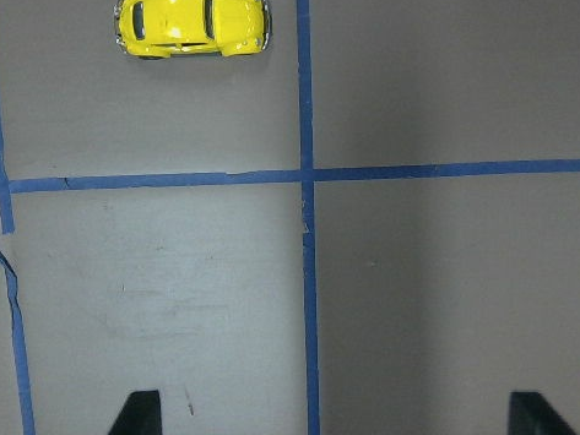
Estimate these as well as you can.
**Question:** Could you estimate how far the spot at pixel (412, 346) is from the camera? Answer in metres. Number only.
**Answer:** 0.474

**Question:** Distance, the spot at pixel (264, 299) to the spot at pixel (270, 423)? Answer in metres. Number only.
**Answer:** 0.109

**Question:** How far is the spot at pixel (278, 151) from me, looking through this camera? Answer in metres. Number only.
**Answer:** 0.445

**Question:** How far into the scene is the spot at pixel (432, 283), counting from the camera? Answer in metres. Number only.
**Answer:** 0.465

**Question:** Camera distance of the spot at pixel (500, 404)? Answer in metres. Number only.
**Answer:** 0.484

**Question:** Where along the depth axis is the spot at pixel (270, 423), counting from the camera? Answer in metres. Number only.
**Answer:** 0.485

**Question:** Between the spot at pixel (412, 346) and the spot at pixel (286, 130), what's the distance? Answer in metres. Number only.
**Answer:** 0.206

